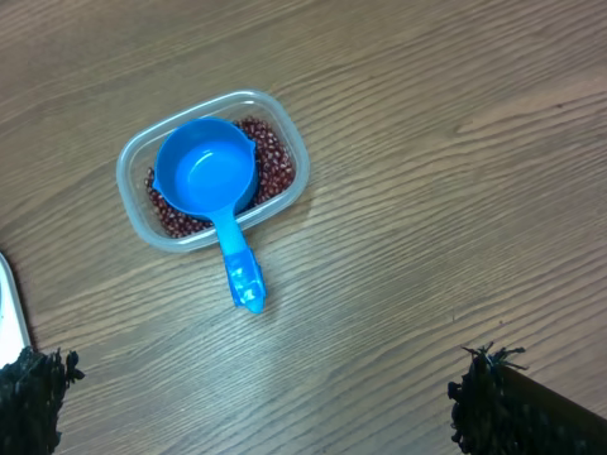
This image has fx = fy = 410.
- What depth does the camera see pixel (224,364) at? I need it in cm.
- Estimated at 38.1 centimeters.
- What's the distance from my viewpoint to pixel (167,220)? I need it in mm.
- Pixel (167,220) sits about 379 millimeters away.
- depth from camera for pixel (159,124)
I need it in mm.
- 352 millimeters from the camera.
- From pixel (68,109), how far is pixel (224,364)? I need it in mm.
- Straight line: 326 millimeters.
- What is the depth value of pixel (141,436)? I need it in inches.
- Roughly 14.4 inches.
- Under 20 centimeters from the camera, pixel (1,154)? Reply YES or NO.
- NO
